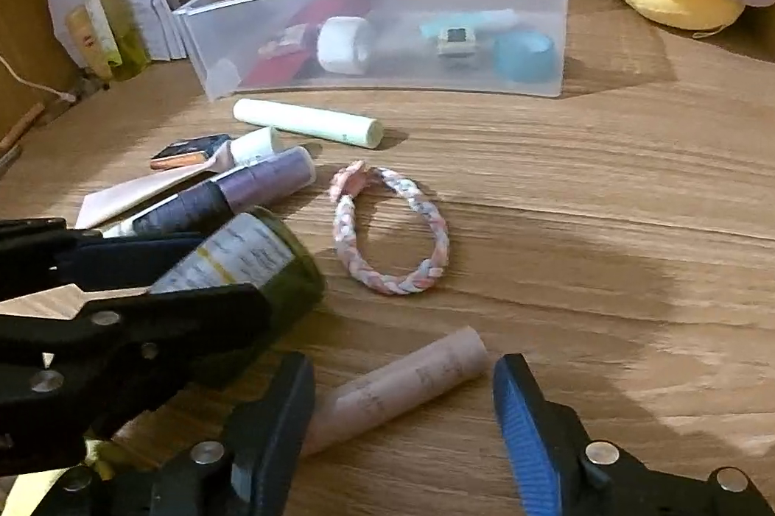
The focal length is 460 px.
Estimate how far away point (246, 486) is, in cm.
6.7
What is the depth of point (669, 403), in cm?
11.8
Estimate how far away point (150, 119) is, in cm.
32.1
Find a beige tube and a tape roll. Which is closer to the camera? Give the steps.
Beige tube: at (410, 381), depth ≈ 12.6 cm
Tape roll: at (345, 39), depth ≈ 25.0 cm
Compare the depths: 12.6 < 25.0
Closer: beige tube
